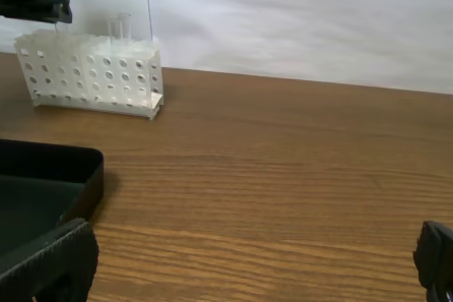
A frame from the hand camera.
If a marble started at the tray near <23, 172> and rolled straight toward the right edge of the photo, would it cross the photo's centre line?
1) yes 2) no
1)
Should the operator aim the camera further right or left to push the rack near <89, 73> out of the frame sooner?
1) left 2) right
2)
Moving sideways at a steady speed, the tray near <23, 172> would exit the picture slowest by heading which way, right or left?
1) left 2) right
2)
